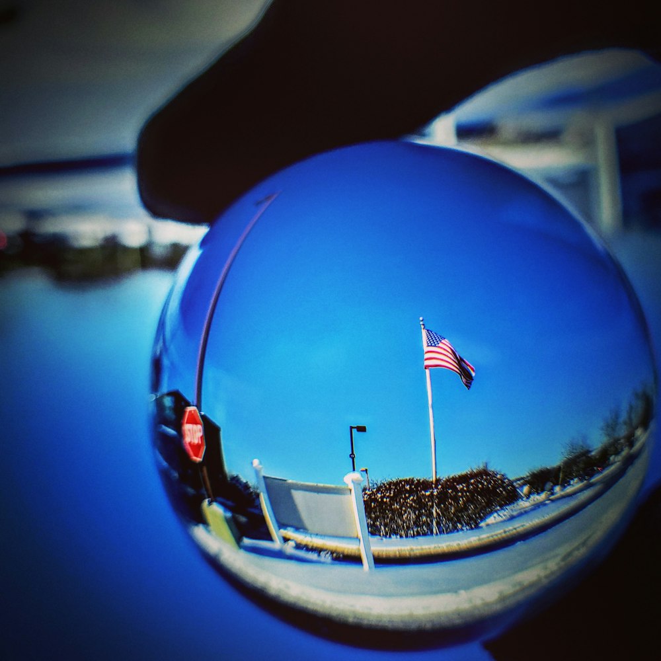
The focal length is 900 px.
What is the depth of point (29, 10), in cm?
18.6
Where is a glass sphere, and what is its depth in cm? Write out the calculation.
Pixel: (398, 396)
Edges: (176, 281), (628, 511)
Apparent span = sqrt((628 - 176)^2 + (511 - 281)^2) = 507 px
Real span ≈ 8.0 cm
Depth = focal length * real span / apparent span = 900 * 8.0 / 507 = 14.2 cm
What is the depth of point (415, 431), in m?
0.13
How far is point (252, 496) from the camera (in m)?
0.14
